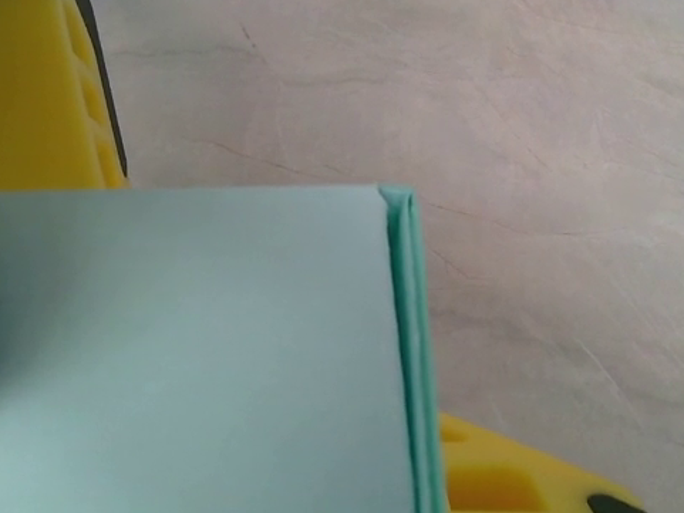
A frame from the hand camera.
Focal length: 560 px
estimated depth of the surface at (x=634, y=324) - 16.2 centimeters
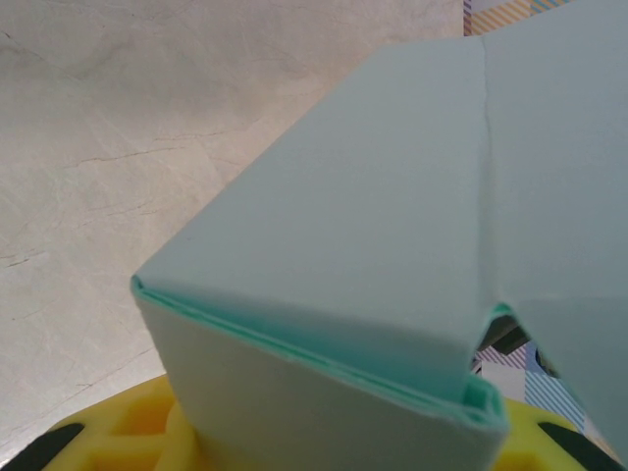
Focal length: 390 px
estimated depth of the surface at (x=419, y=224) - 6.2 centimeters
